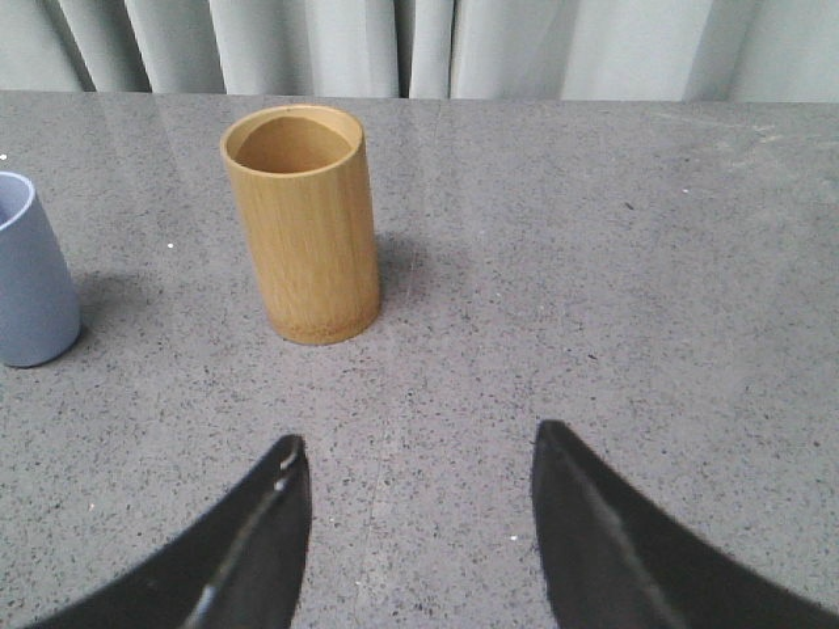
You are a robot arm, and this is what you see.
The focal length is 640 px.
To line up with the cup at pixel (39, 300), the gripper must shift left.
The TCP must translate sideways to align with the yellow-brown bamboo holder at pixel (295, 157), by 8.0 cm to the left.
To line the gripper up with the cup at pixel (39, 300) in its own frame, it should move 22.5 cm to the left and 6.4 cm down.
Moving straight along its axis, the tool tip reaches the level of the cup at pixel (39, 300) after 25.7 cm.
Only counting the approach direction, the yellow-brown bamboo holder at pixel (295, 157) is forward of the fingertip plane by 30.9 cm.
